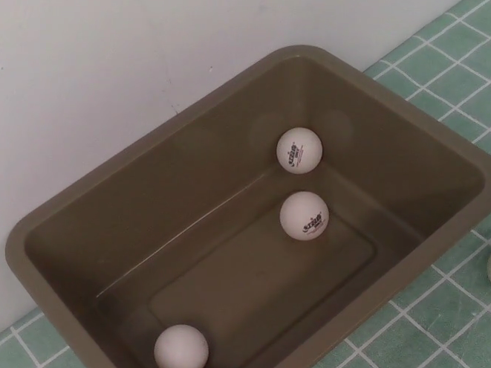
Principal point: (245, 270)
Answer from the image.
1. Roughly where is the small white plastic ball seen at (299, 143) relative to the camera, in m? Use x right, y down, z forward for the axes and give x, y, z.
[0.048, -0.109, 0.578]
